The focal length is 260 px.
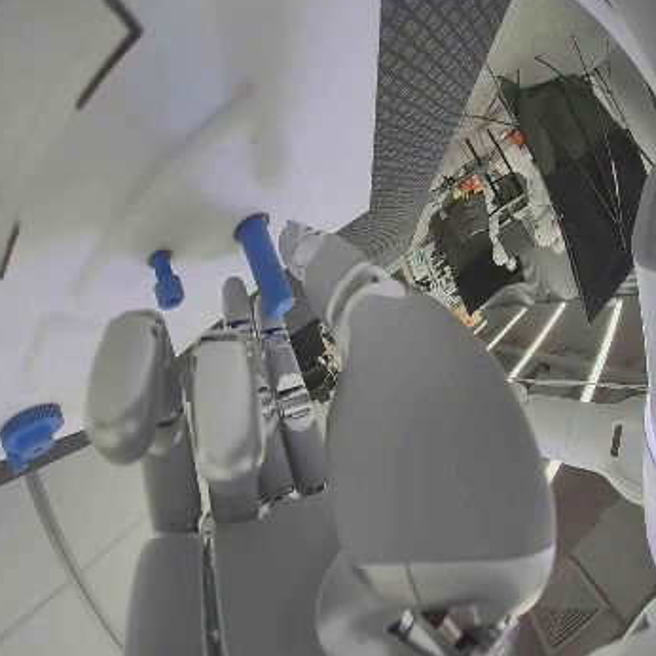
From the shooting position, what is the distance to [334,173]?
14.1 centimetres

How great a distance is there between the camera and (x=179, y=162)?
0.074 m

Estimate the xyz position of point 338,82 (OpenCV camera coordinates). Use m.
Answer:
(0.003, -0.078, 0.084)

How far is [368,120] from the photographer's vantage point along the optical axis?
0.117 m

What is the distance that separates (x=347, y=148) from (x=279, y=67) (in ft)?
0.223

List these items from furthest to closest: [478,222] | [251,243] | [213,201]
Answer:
[478,222] > [251,243] > [213,201]

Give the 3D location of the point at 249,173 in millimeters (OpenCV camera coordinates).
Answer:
(-35, -54, 102)

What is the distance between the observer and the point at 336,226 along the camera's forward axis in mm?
217

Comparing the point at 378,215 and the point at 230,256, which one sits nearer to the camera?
the point at 230,256

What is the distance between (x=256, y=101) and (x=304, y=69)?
0.061 ft

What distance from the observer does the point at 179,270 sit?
5.02 inches

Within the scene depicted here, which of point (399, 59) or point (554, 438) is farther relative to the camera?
point (554, 438)

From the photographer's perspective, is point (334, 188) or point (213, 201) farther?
point (334, 188)

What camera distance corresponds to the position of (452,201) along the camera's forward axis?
1.517 meters

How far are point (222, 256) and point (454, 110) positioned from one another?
0.582 feet

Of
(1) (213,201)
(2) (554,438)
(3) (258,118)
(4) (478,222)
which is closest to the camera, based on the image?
(3) (258,118)

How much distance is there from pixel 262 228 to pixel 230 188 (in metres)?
0.031

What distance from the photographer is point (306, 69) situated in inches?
2.82

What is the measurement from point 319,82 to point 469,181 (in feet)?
5.610

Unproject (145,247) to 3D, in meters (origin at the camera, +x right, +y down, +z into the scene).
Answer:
(-0.082, -0.029, 0.096)

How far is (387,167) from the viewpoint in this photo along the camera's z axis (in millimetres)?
183

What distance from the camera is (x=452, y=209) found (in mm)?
1551

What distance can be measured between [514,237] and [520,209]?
0.876 ft
